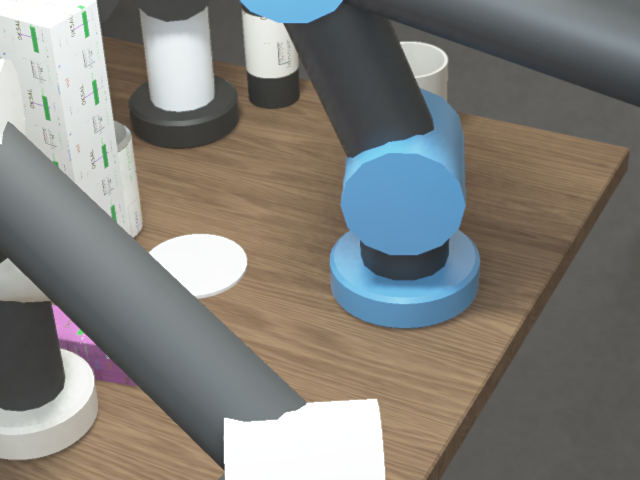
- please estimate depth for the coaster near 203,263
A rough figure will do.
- 1.3 m
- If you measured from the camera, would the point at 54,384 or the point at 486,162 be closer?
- the point at 54,384
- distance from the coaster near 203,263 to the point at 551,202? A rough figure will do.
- 0.4 m
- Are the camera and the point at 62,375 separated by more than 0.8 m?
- yep
